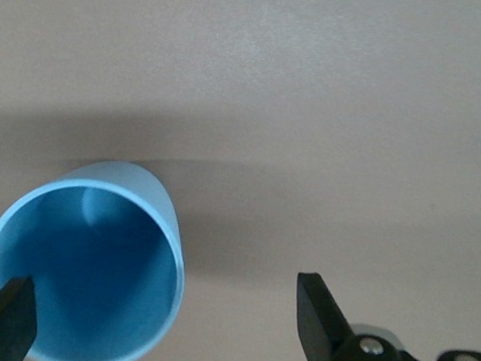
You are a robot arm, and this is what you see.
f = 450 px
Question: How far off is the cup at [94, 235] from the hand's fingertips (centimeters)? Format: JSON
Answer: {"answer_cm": 11.9}

